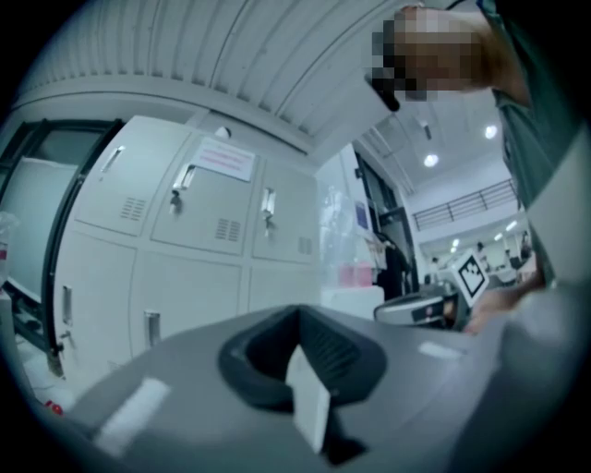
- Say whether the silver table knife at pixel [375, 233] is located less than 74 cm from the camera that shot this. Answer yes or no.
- I don't see the silver table knife anywhere in the frame.
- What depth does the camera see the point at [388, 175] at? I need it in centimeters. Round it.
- 426 cm
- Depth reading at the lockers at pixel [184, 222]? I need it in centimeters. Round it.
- 32 cm
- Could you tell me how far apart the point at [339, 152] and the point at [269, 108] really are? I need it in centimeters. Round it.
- 137 cm
